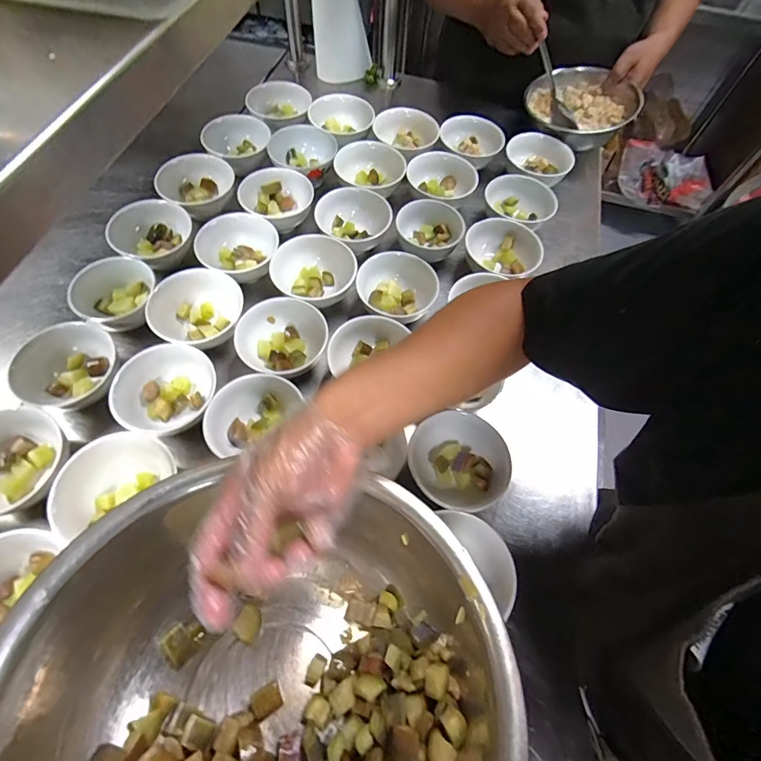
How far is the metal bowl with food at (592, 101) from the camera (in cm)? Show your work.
Edge pixels: (524, 105), (644, 105)
True span ≈ 23.8 cm
Span in the image = 644 − 524 = 120 px
Focal length ≈ 410 px
Distance from the camera = focal length × true span / span in the image = 410 × 23.8 / 120 = 81.3 cm
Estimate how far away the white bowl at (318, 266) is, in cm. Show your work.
Edge pixels: (268, 271), (357, 271)
True span ≈ 13.3 cm
Span in the image = 357 − 268 = 89 px
Distance from the camera = focal length × true span / span in the image = 410 × 13.3 / 89 = 61.3 cm
